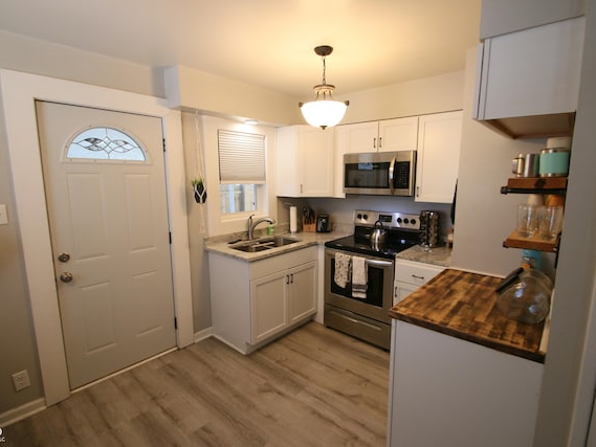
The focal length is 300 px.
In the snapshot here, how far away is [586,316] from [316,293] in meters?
2.43

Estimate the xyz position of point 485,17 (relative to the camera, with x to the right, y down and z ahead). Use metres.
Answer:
(0.70, -0.77, 1.10)

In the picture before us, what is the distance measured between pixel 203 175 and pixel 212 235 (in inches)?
22.5

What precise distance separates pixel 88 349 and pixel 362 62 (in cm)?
301

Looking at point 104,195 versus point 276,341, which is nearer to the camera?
point 104,195

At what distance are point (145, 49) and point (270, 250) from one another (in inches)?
69.7

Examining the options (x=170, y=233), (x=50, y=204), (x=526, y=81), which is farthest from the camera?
(x=170, y=233)

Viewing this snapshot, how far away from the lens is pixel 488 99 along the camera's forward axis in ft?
3.66

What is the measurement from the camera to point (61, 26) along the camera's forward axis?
179 centimetres

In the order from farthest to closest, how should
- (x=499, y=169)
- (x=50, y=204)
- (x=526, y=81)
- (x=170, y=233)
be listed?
(x=170, y=233) → (x=50, y=204) → (x=499, y=169) → (x=526, y=81)

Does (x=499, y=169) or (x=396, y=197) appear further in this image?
(x=396, y=197)

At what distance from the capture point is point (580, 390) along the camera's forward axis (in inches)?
35.8

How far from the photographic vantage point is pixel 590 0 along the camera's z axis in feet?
2.70

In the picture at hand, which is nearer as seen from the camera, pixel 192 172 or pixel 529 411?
pixel 529 411

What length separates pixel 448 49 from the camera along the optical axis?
2047mm

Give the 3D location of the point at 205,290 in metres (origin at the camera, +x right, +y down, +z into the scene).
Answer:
(-0.89, 0.65, 2.96)

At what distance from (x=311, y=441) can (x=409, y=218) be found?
2.08 m

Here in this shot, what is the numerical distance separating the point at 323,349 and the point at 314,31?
8.22 ft

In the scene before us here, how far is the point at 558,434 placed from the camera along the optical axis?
984 millimetres

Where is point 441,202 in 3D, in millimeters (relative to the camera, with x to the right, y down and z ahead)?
(1239, -181, 2548)

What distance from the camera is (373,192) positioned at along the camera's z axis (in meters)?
2.88

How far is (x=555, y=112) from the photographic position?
1.00 m

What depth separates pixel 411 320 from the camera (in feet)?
4.28
